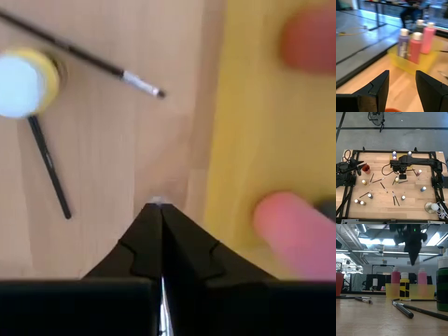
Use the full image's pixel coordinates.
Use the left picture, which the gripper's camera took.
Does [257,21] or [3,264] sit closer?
[257,21]

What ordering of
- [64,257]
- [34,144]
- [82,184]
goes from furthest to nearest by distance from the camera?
1. [64,257]
2. [82,184]
3. [34,144]

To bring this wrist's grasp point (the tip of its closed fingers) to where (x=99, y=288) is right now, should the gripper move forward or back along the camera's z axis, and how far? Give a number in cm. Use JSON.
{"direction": "back", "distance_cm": 7.5}

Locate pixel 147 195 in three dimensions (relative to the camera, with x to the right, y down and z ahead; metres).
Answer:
(-0.018, 0.024, 0.267)

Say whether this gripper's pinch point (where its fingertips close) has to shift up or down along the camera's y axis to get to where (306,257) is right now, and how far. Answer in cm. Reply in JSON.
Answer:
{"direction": "down", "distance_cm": 4.4}

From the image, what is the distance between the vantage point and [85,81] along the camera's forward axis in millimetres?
223

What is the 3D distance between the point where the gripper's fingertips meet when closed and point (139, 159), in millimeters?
148

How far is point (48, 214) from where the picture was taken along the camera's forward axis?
0.25 meters

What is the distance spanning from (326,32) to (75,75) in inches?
6.66

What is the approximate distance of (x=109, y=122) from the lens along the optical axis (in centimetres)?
23.8

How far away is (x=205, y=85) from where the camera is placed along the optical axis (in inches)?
9.60

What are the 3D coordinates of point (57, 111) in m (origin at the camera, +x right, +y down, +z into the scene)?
(-0.086, -0.044, 0.226)

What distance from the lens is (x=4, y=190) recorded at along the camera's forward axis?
23.8 cm

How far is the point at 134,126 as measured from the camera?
24.3 cm

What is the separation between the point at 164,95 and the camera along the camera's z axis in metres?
0.24

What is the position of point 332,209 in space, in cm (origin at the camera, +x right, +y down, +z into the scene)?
(14.9, 3.8, 29.5)

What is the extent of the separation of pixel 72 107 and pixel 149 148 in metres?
0.07

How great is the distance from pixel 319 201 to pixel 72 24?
0.27 meters

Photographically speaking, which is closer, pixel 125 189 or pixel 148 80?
pixel 148 80

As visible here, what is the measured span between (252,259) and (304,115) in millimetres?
147

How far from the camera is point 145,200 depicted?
26.8cm

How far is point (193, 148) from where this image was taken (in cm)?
26.1

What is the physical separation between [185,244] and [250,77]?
0.21m

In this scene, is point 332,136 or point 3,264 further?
point 332,136

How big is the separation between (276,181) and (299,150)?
1.30 inches

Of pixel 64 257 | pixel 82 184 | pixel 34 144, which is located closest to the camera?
pixel 34 144

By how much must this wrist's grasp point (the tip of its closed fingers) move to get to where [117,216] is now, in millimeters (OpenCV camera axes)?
(-44, 26, 159)
